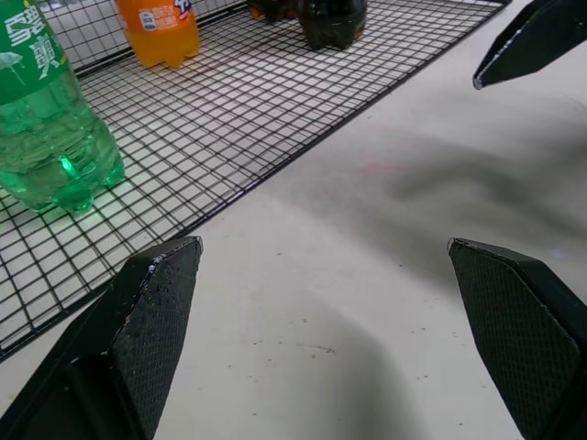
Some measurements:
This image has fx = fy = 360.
The camera depth at the orange bottle seen at (x=160, y=27) is 30.9 cm.
Looking through the camera, point (x=563, y=214) is about 16.2 cm away.
Point (x=502, y=291) lies at roughly 7.8 cm from the camera.
Point (x=419, y=174) is at a depth of 19.4 cm.
